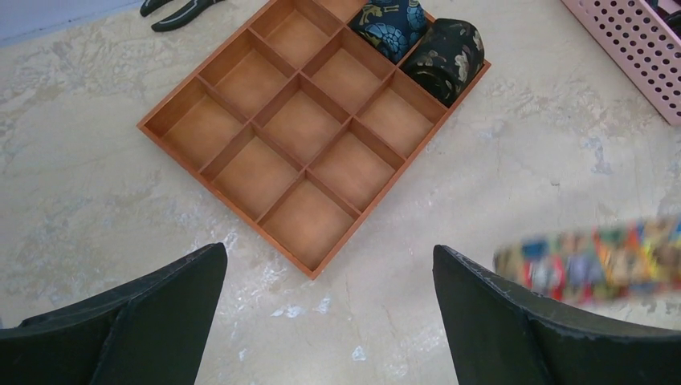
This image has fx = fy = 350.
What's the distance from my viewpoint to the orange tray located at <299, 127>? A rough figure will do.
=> about 442 mm
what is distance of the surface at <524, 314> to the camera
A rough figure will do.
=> about 76 mm
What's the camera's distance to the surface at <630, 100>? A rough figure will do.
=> about 506 mm
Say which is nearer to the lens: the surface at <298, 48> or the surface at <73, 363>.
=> the surface at <73, 363>
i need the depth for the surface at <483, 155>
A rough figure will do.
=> about 467 mm
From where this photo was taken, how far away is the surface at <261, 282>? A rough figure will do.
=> about 410 mm
